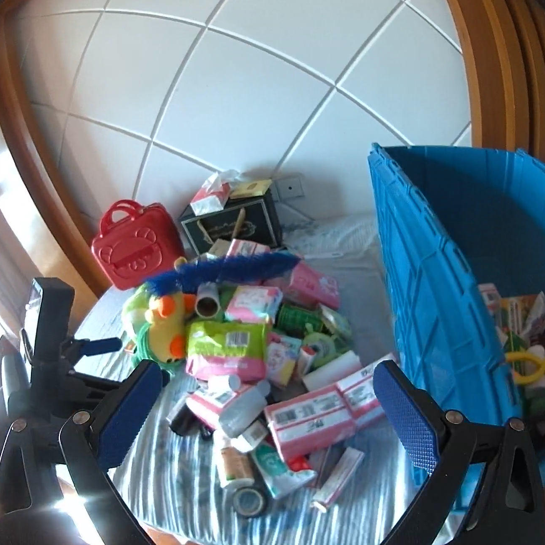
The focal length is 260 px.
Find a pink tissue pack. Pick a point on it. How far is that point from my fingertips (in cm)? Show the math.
Where the fingertips would meet: at (270, 358), depth ≈ 12.9 cm
Pink tissue pack: at (309, 288), depth ≈ 51.0 cm
Forward = object depth - fingertip depth = 51.0 - 12.9 = 38.1 cm
Right of the fingertips ≈ 8.0 cm
Down from the fingertips ≈ -3.3 cm
Distance = √(forward² + right² + down²) = √(38.1² + 8.0² + (-3.3)²) = 39.1 cm
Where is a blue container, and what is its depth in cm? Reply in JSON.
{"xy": [465, 218], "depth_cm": 47.6}
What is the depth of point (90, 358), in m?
0.659
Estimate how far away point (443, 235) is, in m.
0.185
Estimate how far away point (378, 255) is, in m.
0.644
